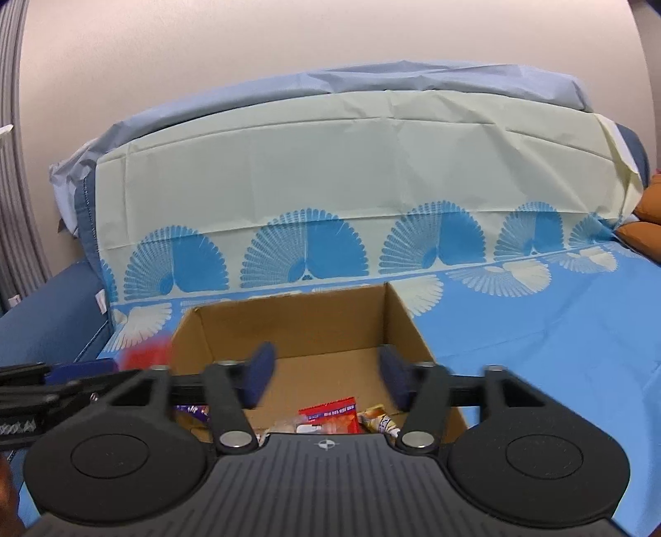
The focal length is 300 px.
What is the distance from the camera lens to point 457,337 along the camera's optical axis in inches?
18.23

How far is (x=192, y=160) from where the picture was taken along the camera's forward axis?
0.594m

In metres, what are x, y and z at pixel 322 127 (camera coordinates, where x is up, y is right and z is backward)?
(0.320, -0.008, -0.605)

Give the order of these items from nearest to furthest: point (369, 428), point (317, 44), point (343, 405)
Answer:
point (369, 428)
point (343, 405)
point (317, 44)

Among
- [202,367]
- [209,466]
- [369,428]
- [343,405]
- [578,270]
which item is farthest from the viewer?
[578,270]

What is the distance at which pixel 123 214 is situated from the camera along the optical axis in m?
0.595

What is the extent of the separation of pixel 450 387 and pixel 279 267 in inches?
23.23

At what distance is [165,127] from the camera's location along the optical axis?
594 millimetres

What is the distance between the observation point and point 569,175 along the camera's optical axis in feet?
2.124

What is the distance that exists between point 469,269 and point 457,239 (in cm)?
7.6

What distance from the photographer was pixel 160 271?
0.628 meters

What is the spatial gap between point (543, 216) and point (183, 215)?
90.0cm

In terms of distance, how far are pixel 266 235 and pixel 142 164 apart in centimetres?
34.9

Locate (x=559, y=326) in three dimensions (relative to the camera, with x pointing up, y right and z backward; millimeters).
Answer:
(-88, 410, -423)

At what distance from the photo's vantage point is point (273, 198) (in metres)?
0.624

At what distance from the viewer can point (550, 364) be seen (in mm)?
358

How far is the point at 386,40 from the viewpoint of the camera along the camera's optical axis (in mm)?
647

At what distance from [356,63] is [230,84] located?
0.334 meters

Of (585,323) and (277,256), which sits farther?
(277,256)

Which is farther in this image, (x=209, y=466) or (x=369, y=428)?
(x=369, y=428)

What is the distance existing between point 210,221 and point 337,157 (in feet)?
0.996

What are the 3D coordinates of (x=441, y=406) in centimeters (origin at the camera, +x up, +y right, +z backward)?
(-3.2, 2.9, -6.8)

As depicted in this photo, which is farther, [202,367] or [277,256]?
[277,256]
